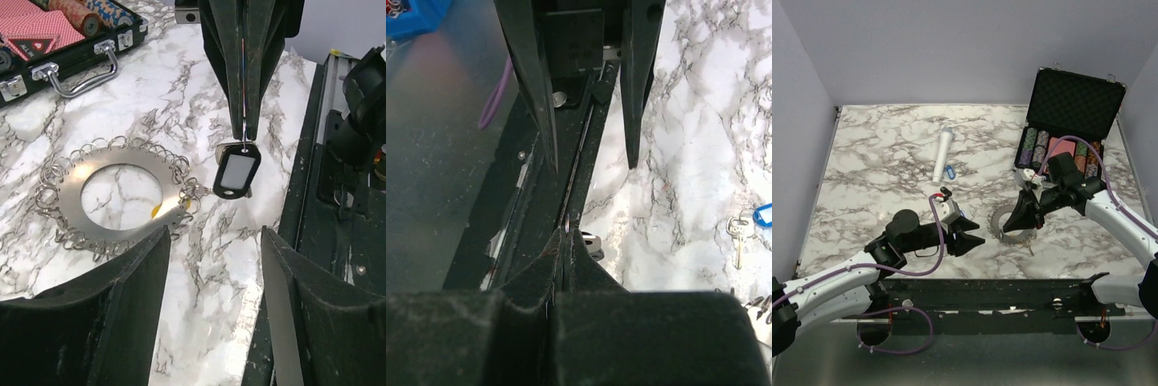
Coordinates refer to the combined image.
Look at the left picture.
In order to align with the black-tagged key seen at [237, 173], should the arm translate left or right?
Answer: right
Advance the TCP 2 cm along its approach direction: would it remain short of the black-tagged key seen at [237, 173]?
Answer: yes
